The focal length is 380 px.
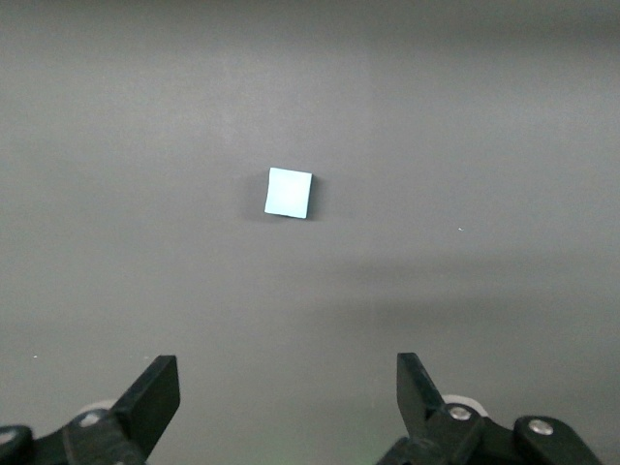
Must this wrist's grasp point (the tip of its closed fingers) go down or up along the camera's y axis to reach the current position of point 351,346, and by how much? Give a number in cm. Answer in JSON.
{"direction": "down", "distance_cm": 11.7}

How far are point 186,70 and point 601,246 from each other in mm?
685

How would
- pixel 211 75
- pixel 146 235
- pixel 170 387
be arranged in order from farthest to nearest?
1. pixel 146 235
2. pixel 211 75
3. pixel 170 387

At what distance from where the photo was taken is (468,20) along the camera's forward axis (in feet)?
1.726

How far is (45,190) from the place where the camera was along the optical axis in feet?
1.886

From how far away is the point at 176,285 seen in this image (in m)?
0.599

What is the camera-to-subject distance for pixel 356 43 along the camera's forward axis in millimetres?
534

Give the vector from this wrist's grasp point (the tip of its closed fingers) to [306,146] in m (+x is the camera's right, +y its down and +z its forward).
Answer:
(0.001, -0.196, 0.396)

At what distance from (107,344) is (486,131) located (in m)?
0.689

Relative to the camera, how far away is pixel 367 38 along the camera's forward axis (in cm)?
53.2

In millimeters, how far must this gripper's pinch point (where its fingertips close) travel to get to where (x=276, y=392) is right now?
509

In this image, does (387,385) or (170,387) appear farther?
(387,385)

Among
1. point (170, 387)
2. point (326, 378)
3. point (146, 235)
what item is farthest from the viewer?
point (326, 378)

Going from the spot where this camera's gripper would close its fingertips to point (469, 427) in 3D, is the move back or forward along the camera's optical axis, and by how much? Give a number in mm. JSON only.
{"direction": "back", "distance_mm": 66}

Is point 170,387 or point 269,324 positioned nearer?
point 170,387

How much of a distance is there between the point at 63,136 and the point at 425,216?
0.562m

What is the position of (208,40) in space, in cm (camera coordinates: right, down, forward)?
(-15.0, -28.2, 53.6)

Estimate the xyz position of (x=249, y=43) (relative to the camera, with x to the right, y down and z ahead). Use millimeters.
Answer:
(-91, -278, 535)

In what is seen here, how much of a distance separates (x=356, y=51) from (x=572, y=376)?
625 mm

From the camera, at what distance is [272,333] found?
611 millimetres

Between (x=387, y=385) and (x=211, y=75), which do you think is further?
(x=387, y=385)

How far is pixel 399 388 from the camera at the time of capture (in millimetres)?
148

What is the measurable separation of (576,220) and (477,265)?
0.166m

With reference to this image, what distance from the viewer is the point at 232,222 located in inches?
22.87

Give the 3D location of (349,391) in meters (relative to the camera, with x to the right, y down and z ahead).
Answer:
(0.061, 0.260, 0.627)

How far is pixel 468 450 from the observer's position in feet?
0.300

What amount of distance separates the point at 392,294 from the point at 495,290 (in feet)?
0.536
